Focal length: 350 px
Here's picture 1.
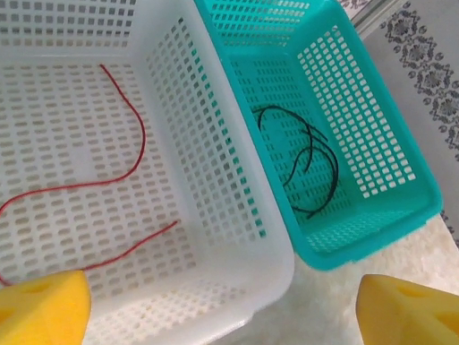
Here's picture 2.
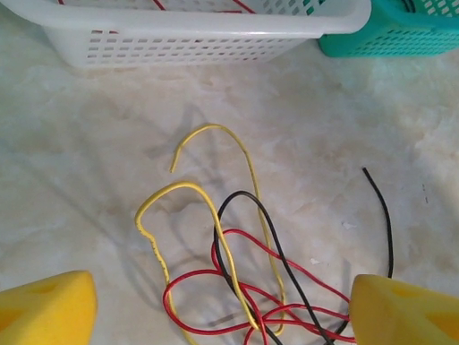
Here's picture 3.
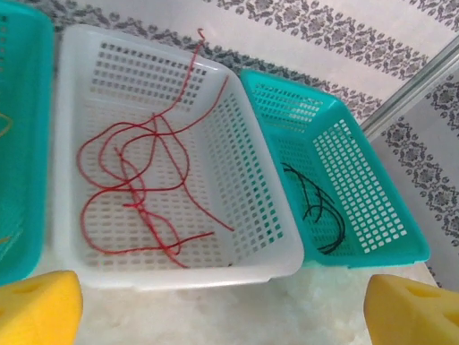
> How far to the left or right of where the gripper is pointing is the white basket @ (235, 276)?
The side offset from the fingertips to the white basket @ (235, 276) works out to 1.2 centimeters to the right.
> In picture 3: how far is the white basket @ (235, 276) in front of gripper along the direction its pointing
Along the tool axis, the white basket @ (235, 276) sits beyond the tool tip by 18.5 centimeters.
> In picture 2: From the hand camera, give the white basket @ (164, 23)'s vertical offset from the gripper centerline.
Relative to where the jaws point in the wrist view, the white basket @ (164, 23) is 5.5 centimeters up.
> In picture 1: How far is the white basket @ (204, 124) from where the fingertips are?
Distance from the fingertips to the white basket @ (204, 124): 28.2 centimeters.
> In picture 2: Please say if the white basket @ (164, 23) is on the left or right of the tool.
To reach the white basket @ (164, 23), the hand has to go left.
